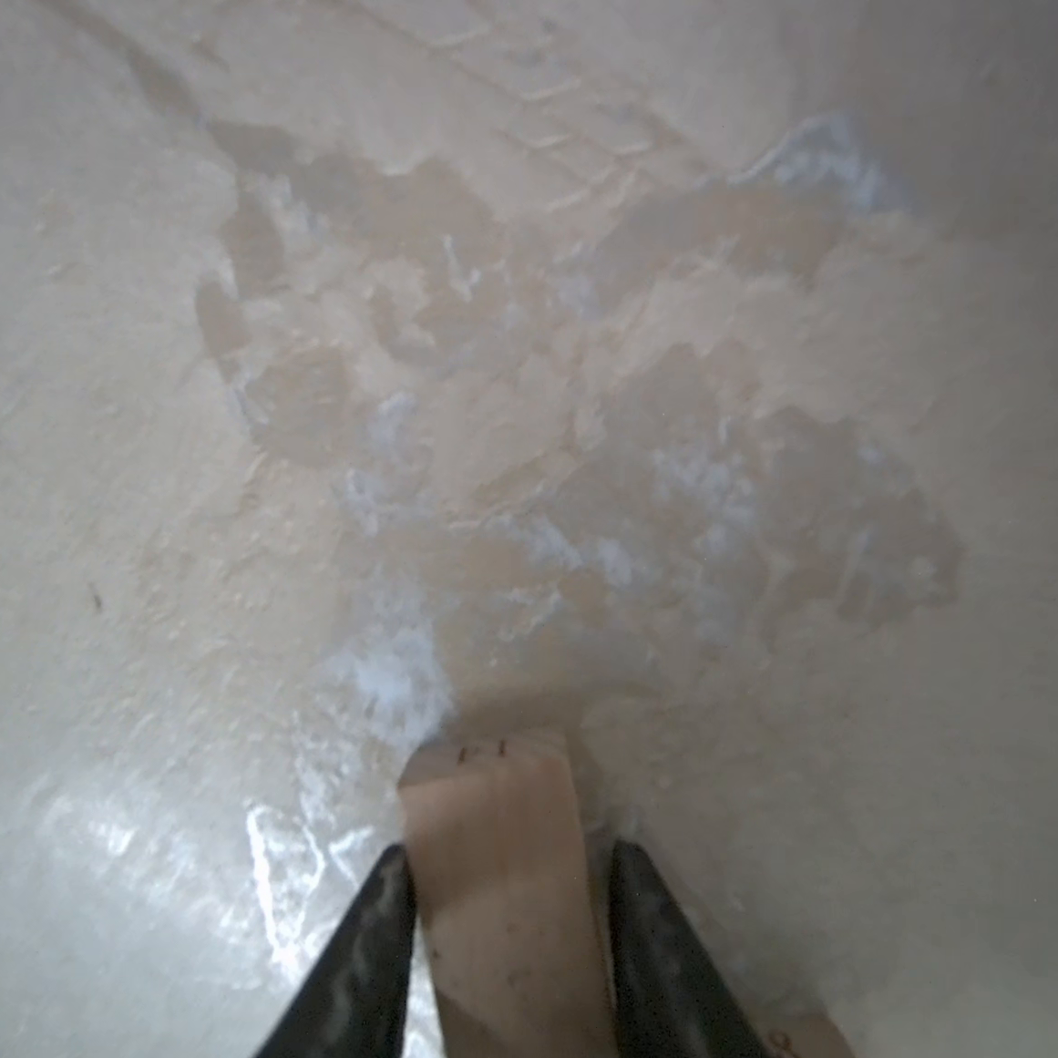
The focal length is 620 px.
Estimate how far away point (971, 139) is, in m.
0.096
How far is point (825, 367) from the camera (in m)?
0.097
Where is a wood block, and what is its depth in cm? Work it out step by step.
Location: (489, 799)
Endpoints: (426, 936), (592, 907)
Span in the image = √((592 − 426)² + (936 − 907)²) = 169 px
Actual span ≈ 2.3 cm
Distance = focal length × actual span ÷ span in the image = 620 × 2.3 ÷ 169 = 8.4 cm
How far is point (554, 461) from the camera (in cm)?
9.9
